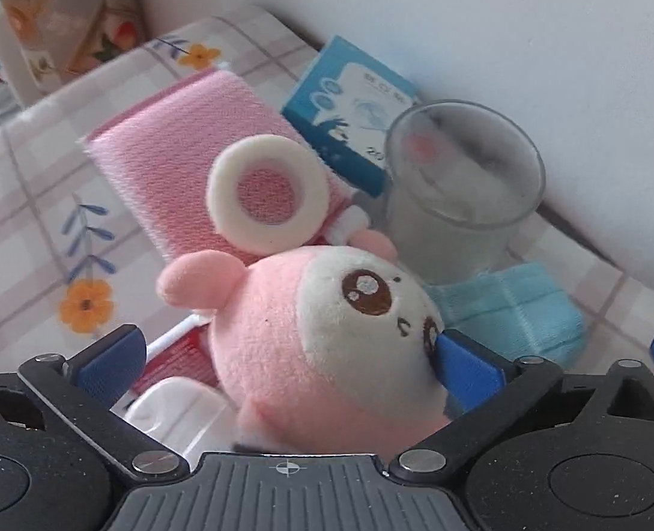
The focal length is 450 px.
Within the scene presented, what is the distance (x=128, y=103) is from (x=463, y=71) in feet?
0.795

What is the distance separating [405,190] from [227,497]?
14.6cm

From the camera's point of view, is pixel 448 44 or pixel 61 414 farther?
pixel 448 44

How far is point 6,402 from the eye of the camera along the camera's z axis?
0.075 meters

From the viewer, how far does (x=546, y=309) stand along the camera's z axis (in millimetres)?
183

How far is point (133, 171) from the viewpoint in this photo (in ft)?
0.583

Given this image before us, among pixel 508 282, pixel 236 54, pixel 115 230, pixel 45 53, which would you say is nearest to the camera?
pixel 508 282

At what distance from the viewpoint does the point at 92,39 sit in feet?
1.677

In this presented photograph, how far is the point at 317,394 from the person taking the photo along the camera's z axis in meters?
0.124

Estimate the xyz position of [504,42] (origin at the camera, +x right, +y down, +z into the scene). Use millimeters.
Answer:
(108, -129, 228)

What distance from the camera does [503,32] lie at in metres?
0.225

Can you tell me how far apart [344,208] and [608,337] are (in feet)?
0.525

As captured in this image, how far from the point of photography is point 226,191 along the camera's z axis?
0.548ft

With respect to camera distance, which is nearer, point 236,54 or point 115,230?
point 115,230

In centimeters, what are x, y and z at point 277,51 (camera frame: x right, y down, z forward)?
(-3.8, -17.1, 33.1)

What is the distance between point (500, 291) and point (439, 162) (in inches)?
2.60

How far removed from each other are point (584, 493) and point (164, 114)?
205mm

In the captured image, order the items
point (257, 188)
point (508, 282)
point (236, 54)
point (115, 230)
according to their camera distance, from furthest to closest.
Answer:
1. point (236, 54)
2. point (115, 230)
3. point (508, 282)
4. point (257, 188)

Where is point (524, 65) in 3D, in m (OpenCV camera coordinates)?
(0.119, -0.114, 0.229)

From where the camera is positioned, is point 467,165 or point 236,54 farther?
point 236,54

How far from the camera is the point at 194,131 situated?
0.188m

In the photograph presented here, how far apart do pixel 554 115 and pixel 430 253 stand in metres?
0.124

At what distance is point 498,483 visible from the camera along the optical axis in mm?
58
